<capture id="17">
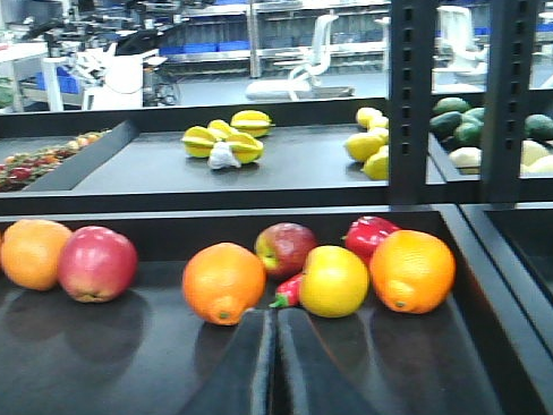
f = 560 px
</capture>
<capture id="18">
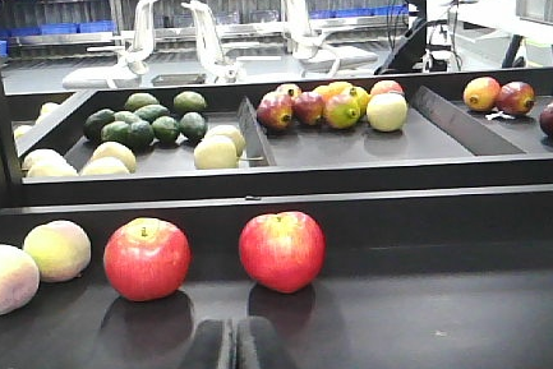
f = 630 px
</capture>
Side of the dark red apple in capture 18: left.
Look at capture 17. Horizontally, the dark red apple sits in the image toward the left.
